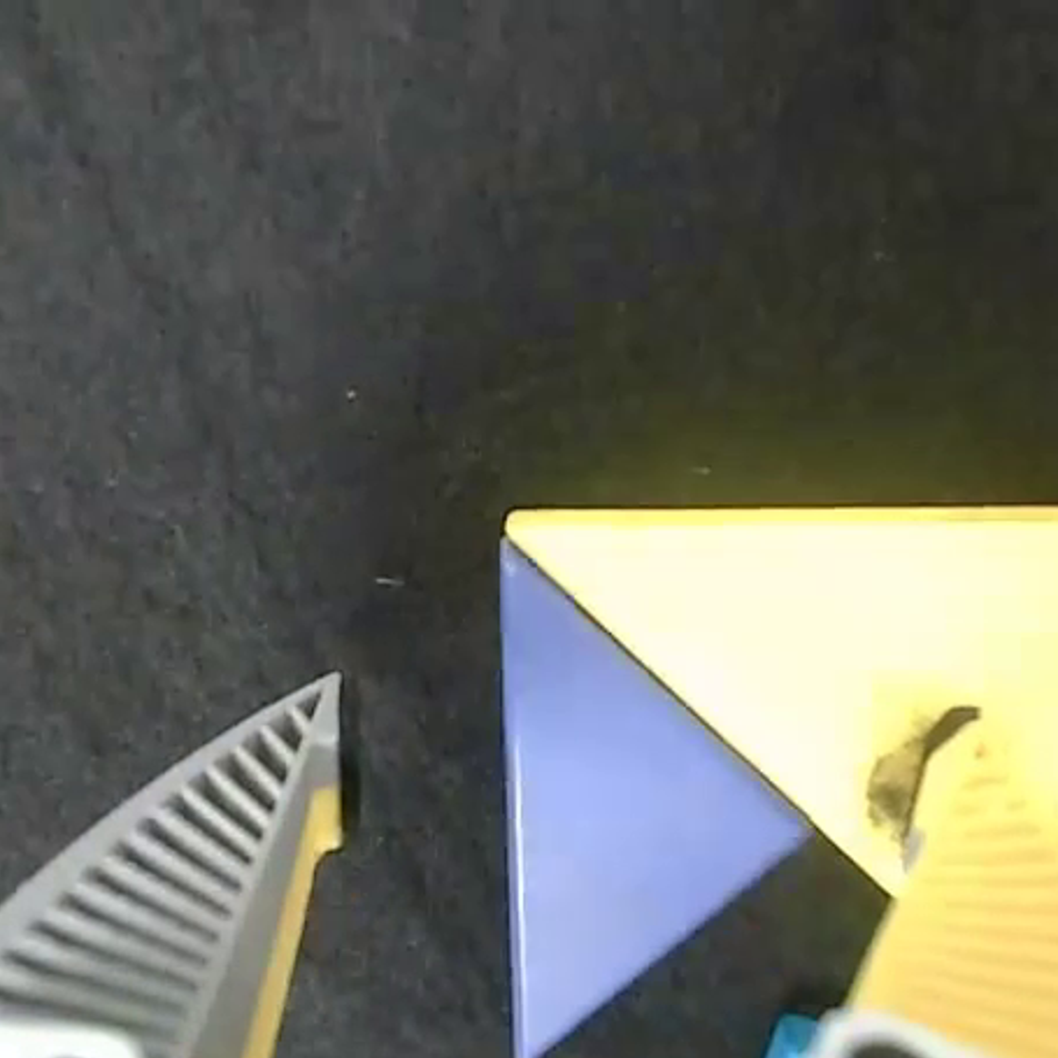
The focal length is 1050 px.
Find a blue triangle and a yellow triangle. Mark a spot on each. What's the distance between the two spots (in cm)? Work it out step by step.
Blue triangle: at (640, 824), depth ≈ 11.7 cm
Yellow triangle: at (821, 638), depth ≈ 11.0 cm
Offset across the image ≈ 2.7 cm
Depth offset = 11.7 − 11.0 = 0.7 cm
Distance = √(offset across the image² + depth offset²) = √(2.7² + 0.7²) = 2.8 cm
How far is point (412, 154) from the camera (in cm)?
10.3
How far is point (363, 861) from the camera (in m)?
0.126
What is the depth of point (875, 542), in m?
0.106
